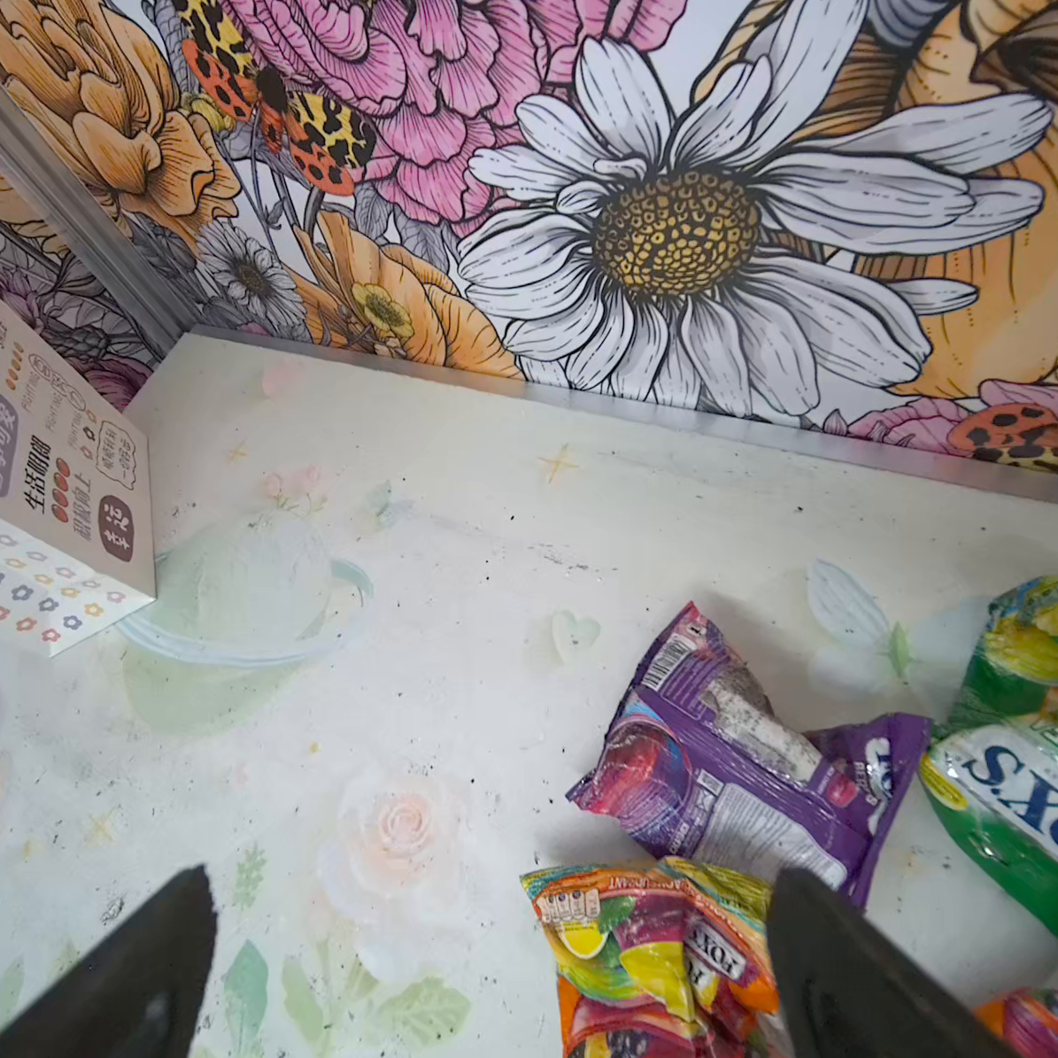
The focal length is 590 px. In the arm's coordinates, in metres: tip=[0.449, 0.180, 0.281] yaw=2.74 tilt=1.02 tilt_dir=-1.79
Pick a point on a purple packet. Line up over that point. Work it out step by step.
Purple packet: at (734, 782)
Going straight down, the gripper lands at: (622, 923)
Gap right in the picture ≈ 0.061 m
Gap up in the picture ≈ 0.056 m
Picture right, in the arm's axes = (cos(yaw), sin(yaw)) = (cos(2.74), sin(2.74)) = (-0.920, 0.391)
Picture up, in the arm's axes = (-sin(yaw), cos(yaw)) = (-0.391, -0.920)
Move = gap right · picture right + gap up · picture up = 0.061 · (-0.920, 0.391) + 0.056 · (-0.391, -0.920) = (-0.078, -0.028) m
Goal = tip + move = (0.449, 0.180) + (-0.078, -0.028) = (0.371, 0.152) m
Distance to move = √((-0.078)² + (-0.028)²) = 0.083 m
Lined up before the move (within 0.02 m)? 0.083 ≥ 0.02, so no
